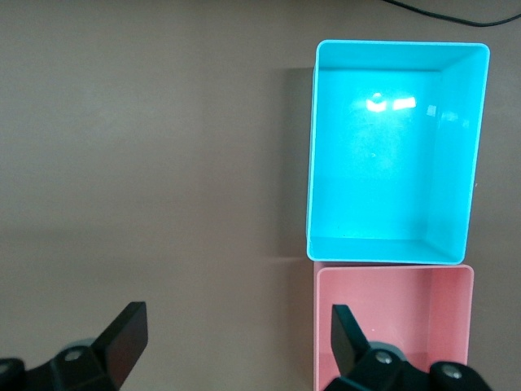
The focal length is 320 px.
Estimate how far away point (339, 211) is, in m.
0.570
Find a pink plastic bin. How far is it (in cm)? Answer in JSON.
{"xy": [413, 309], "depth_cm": 59.2}
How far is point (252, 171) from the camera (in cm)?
56.1
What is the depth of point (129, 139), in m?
0.557
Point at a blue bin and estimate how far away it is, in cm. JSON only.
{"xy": [399, 105], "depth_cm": 54.1}
